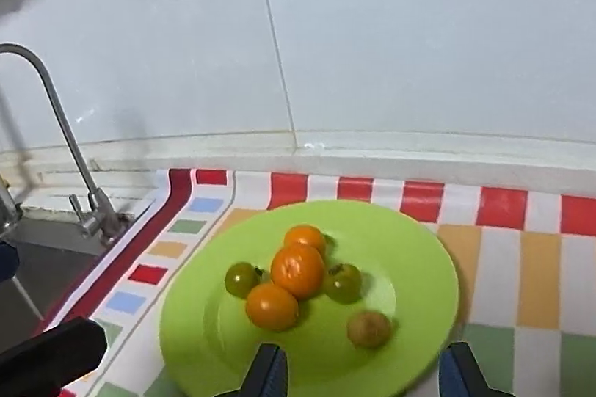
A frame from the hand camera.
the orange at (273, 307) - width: 3.8 cm
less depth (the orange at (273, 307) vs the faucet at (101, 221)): the orange
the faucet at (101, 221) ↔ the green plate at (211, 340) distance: 25.5 cm
